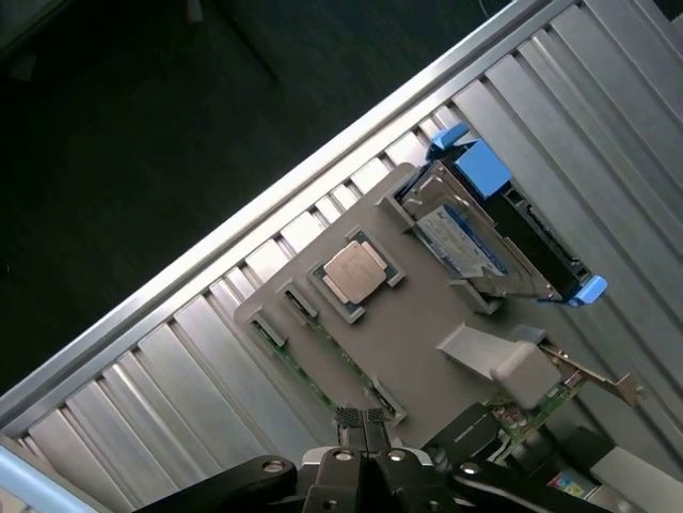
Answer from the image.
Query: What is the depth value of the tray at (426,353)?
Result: approximately 36.6 cm
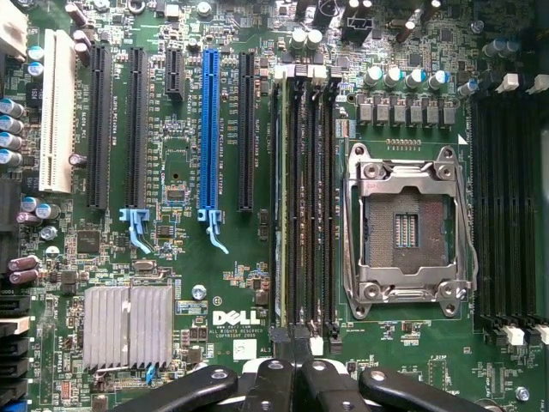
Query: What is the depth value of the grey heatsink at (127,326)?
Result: approximately 18.4 cm
